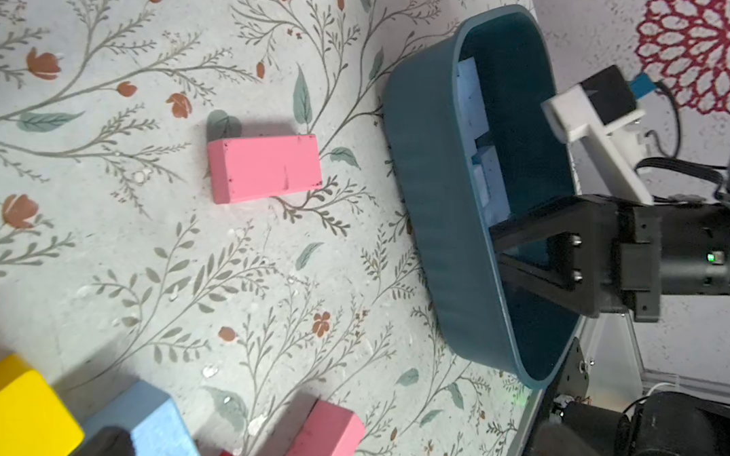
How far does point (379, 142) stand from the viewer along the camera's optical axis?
31.8 cm

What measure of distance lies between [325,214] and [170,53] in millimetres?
120

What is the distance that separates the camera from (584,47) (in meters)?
0.59

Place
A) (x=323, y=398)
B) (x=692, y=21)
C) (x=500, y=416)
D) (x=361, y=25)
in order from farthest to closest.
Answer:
(x=692, y=21) → (x=500, y=416) → (x=361, y=25) → (x=323, y=398)

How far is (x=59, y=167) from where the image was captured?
0.569 feet

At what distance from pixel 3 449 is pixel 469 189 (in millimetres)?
242

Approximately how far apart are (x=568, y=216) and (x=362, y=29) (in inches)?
7.05

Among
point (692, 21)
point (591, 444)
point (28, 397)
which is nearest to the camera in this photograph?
point (28, 397)

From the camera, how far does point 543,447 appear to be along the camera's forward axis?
0.09 metres

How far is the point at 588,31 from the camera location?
58.0 centimetres

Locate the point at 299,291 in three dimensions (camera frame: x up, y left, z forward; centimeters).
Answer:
(-3.3, 3.9, 26.2)

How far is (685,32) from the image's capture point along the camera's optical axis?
53.3 centimetres

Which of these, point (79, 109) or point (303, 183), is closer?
point (79, 109)

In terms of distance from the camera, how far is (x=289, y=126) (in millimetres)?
260

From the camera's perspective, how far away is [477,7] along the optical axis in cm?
43.0

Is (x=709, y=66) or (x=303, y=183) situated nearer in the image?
(x=303, y=183)

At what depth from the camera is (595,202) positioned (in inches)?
11.37

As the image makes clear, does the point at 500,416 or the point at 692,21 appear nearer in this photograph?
the point at 500,416

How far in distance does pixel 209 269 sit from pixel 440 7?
0.29m

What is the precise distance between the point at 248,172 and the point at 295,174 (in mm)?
30

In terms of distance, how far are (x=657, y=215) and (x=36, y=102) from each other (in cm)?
32.3

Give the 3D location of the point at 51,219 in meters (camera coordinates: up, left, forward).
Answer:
(0.004, 0.122, 0.172)

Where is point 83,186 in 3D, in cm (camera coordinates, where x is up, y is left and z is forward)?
(1.6, 11.5, 18.0)
